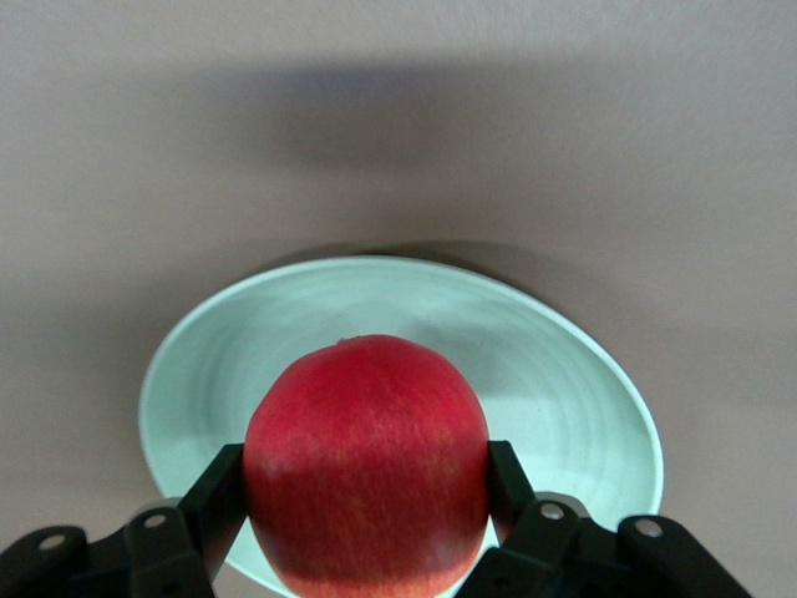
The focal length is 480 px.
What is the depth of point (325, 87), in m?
0.16
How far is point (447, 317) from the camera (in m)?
0.19
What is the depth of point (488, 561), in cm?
9.2
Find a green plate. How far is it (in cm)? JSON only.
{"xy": [561, 375], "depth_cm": 19.0}
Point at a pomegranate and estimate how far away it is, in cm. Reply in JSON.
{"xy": [367, 461], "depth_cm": 11.8}
